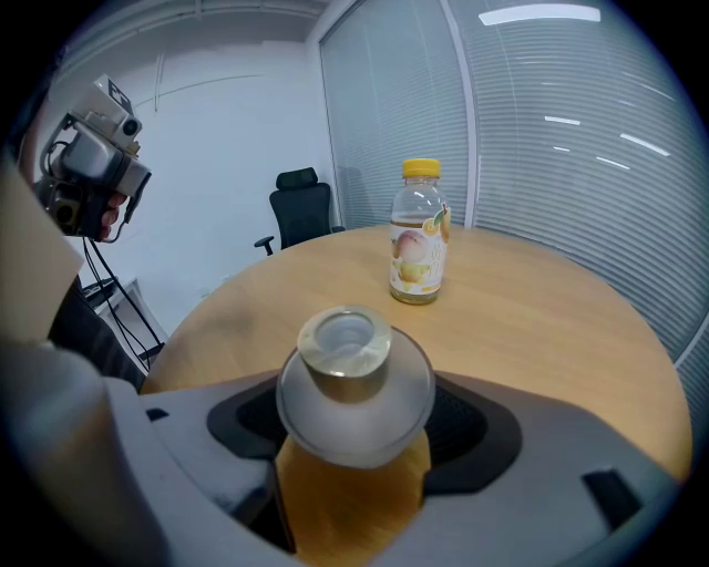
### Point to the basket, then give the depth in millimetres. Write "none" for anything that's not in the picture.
none

### Give the pixel coordinates of the small greyish vessel. Write "none" for anything that's not in the picture.
(352, 370)

### Check if the spot at pixel (334, 303) is closer to camera than the spot at pixel (290, 244).
yes

